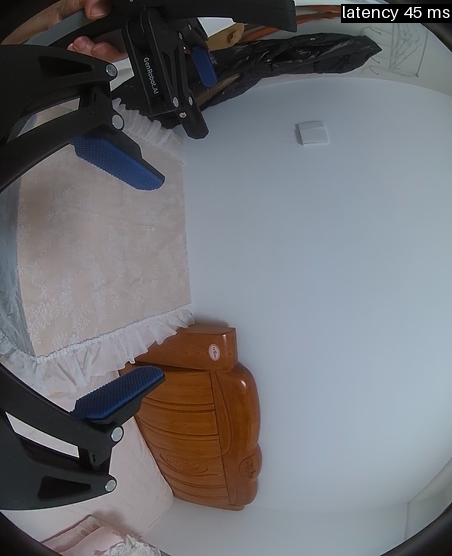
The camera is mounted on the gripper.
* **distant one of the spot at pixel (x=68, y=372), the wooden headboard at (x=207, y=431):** The wooden headboard at (x=207, y=431)
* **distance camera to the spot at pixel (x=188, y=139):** 72.4 centimeters
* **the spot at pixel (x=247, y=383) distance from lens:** 66.5 centimeters
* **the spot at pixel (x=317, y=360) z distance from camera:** 61.7 centimeters
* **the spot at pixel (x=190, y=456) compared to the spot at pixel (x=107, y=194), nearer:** The spot at pixel (x=107, y=194)
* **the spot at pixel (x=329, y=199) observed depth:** 54.6 centimeters
